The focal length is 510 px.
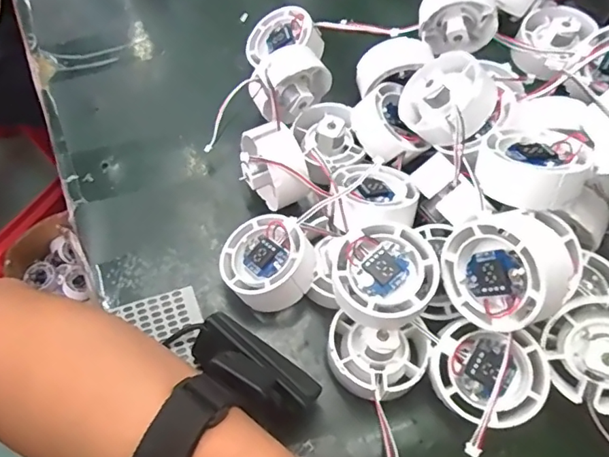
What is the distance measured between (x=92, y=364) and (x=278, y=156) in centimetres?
16.1

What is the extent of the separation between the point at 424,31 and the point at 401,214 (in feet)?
0.58

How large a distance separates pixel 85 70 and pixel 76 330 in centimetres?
24.6

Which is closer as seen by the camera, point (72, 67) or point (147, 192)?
point (147, 192)

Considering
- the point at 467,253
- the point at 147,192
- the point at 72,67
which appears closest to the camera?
the point at 467,253

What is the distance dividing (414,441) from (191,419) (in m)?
0.13

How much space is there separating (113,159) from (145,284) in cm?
10.5

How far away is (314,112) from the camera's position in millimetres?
367

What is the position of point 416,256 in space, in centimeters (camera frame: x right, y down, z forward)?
(5.8, 1.5, 28.2)

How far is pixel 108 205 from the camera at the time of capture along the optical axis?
34.2 cm

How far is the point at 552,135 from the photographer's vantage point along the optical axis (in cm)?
31.1

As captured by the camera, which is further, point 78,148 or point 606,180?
point 78,148

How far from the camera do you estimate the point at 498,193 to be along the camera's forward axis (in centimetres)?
29.6

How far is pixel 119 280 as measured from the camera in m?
0.32

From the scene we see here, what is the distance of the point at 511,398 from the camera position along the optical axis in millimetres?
279

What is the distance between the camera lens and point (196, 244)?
332 mm

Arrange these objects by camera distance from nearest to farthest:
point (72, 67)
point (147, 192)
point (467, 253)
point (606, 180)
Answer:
1. point (467, 253)
2. point (606, 180)
3. point (147, 192)
4. point (72, 67)

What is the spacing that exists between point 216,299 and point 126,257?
0.07 m

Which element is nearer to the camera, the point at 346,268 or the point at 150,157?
the point at 346,268

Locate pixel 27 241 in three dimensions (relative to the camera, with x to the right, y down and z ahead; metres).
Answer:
(-0.492, 0.024, 0.850)

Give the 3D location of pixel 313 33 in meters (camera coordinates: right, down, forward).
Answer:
(0.006, -0.144, 0.374)

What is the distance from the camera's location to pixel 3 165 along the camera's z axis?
51.05 inches

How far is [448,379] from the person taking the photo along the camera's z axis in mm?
280
